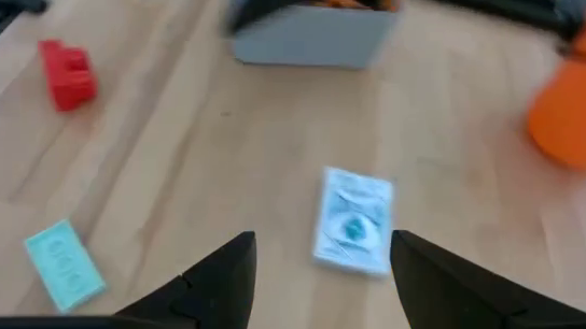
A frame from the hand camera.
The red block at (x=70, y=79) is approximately 4 cm in width.
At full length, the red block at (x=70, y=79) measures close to 7 cm.
